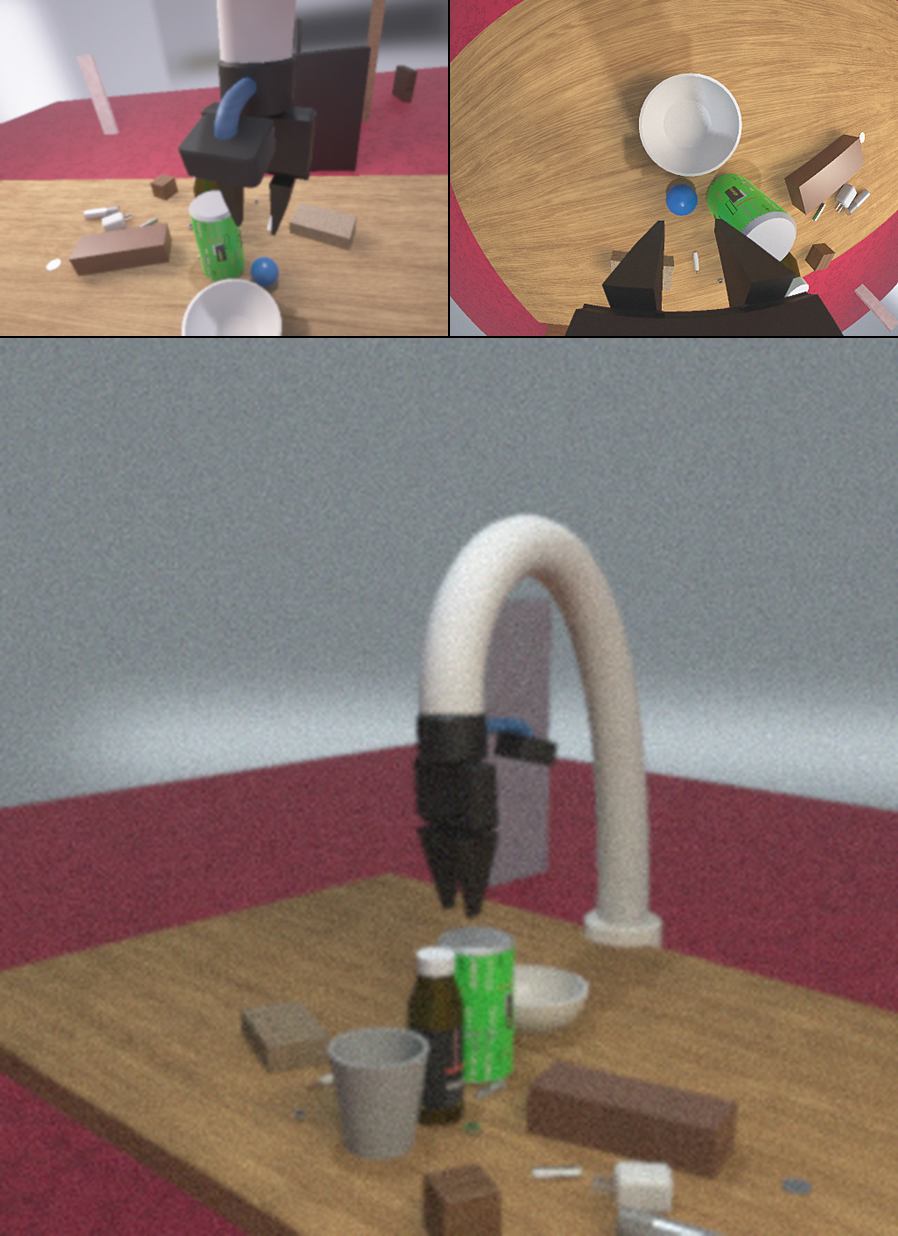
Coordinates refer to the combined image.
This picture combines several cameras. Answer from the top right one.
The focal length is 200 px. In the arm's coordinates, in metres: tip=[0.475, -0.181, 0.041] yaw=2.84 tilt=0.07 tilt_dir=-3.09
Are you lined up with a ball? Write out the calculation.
Ball: at (681, 199)
Where the gripper would land: (678, 177)
Error right in the image ≈ 0.002 m
Error up in the image ≈ -0.015 m
Image right, in the arm's axes = (cos(yaw), sin(yaw)) = (cos(2.84), sin(2.84)) = (-0.955, 0.297)
Image up, in the arm's axes = (-sin(yaw), cos(yaw)) = (-0.297, -0.955)
Move = error right * image right + error up * image up = 0.002 * (-0.955, 0.297) + (-0.015) * (-0.297, -0.955) = (0.003, 0.015) m
Target = tip + move = (0.475, -0.181) + (0.003, 0.015) = (0.478, -0.166) m
Length of the move = sqrt(0.003^2 + 0.015^2) = 0.015 m
Lined up (within 0.02 m)? 0.015 < 0.02, so yes
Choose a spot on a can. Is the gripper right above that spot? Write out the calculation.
Can: at (752, 213)
Where the gripper would land: (678, 177)
Error right in the image ≈ 0.055 m
Error up in the image ≈ 0.000 m
Image right, in the arm's axes = (cos(yaw), sin(yaw)) = (cos(2.84), sin(2.84)) = (-0.955, 0.297)
Image up, in the arm's axes = (-sin(yaw), cos(yaw)) = (-0.297, -0.955)
Move = error right * image right + error up * image up = 0.055 * (-0.955, 0.297) + 0.000 * (-0.297, -0.955) = (-0.053, 0.016) m
Target = tip + move = (0.475, -0.181) + (-0.053, 0.016) = (0.422, -0.165) m
Length of the move = sqrt((-0.053)^2 + 0.016^2) = 0.055 m
Lined up (within 0.02 m)? 0.055 >= 0.02, so no
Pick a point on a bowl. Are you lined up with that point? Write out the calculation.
Bowl: at (690, 124)
Where the gripper would land: (678, 177)
Error right in the image ≈ 0.016 m
Error up in the image ≈ 0.068 m
Image right, in the arm's axes = (cos(yaw), sin(yaw)) = (cos(2.84), sin(2.84)) = (-0.955, 0.297)
Image up, in the arm's axes = (-sin(yaw), cos(yaw)) = (-0.297, -0.955)
Move = error right * image right + error up * image up = 0.016 * (-0.955, 0.297) + 0.068 * (-0.297, -0.955) = (-0.035, -0.060) m
Target = tip + move = (0.475, -0.181) + (-0.035, -0.060) = (0.440, -0.241) m
Length of the move = sqrt((-0.035)^2 + (-0.060)^2) = 0.069 m
Lined up (within 0.02 m)? 0.069 >= 0.02, so no
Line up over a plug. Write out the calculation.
Plug: at (696, 262)
Where the gripper would land: (678, 177)
Error right in the image ≈ 0.029 m
Error up in the image ≈ -0.139 m
Image right, in the arm's axes = (cos(yaw), sin(yaw)) = (cos(2.84), sin(2.84)) = (-0.955, 0.297)
Image up, in the arm's axes = (-sin(yaw), cos(yaw)) = (-0.297, -0.955)
Move = error right * image right + error up * image up = 0.029 * (-0.955, 0.297) + (-0.139) * (-0.297, -0.955) = (0.014, 0.141) m
Target = tip + move = (0.475, -0.181) + (0.014, 0.141) = (0.489, -0.040) m
Length of the move = sqrt(0.014^2 + 0.141^2) = 0.142 m
Lined up already (within 0.02 m)? 0.142 >= 0.02, so no
